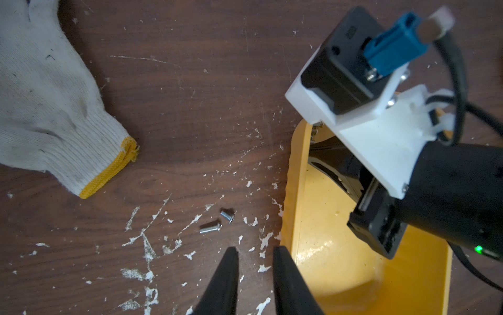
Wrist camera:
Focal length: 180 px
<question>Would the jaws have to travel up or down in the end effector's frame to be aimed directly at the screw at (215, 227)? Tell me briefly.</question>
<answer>It's down in the gripper's frame.</answer>
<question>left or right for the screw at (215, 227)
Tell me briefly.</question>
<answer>My answer: left.</answer>
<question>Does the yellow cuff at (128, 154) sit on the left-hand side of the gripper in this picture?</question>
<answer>Yes.</answer>
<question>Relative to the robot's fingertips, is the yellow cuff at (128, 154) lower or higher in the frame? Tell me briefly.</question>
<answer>The yellow cuff at (128, 154) is higher in the frame.</answer>
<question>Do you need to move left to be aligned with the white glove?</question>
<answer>Yes.</answer>
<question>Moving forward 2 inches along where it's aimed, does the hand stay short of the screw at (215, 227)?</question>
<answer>Yes.</answer>
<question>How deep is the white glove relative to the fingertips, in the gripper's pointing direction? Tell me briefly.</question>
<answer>Roughly 3.7 inches ahead of the tips.</answer>
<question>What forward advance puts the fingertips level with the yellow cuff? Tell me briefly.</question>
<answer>3.7 inches along the approach axis.</answer>
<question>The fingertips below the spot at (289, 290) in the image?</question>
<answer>No.</answer>
